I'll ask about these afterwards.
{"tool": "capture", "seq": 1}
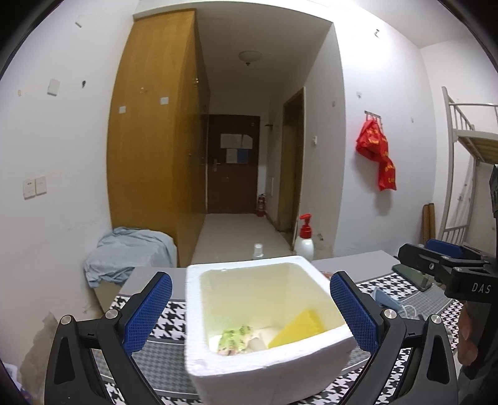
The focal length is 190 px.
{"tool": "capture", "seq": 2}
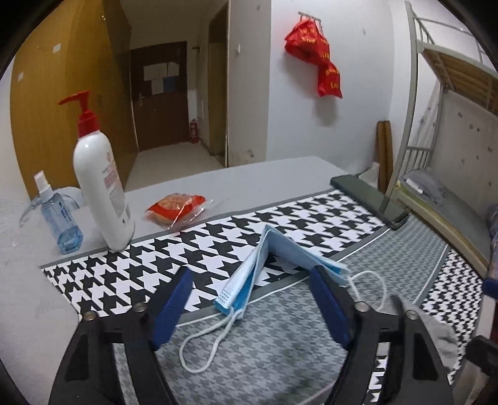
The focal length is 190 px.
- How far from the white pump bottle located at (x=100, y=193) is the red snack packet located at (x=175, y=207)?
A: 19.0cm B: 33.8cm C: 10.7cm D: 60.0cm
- C
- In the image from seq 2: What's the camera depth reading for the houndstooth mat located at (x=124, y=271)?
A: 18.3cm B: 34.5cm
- A
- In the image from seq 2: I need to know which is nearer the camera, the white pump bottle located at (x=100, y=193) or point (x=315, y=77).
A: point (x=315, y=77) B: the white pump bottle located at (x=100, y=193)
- B
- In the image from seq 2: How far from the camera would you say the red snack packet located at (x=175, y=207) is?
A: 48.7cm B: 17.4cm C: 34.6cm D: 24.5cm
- D
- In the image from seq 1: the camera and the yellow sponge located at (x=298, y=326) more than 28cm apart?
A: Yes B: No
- B
